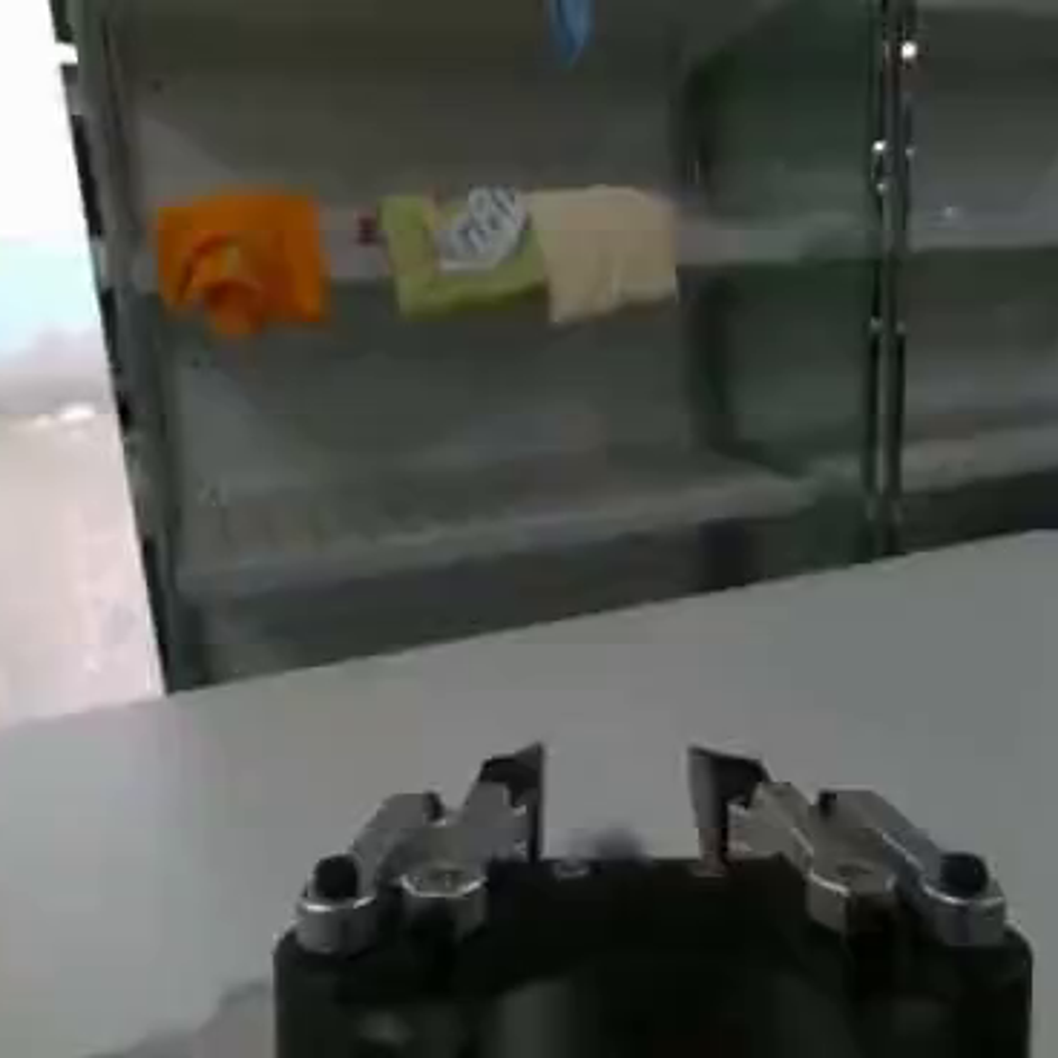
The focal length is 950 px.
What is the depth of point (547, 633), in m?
0.697
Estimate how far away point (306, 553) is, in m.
1.185
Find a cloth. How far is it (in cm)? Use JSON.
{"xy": [237, 240], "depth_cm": 106.7}
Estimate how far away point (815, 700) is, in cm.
56.6
